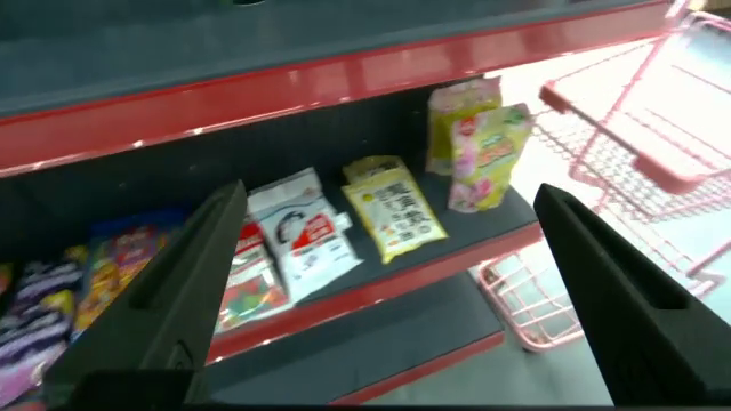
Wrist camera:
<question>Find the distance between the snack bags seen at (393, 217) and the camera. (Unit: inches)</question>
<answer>28.0</answer>
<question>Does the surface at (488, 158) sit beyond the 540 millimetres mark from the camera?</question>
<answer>Yes.</answer>
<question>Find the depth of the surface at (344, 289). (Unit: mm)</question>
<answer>644</answer>
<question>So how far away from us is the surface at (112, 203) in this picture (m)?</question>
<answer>0.682</answer>
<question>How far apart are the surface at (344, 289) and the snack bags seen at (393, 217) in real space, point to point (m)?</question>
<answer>0.166</answer>
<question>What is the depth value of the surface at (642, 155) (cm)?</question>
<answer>56.1</answer>
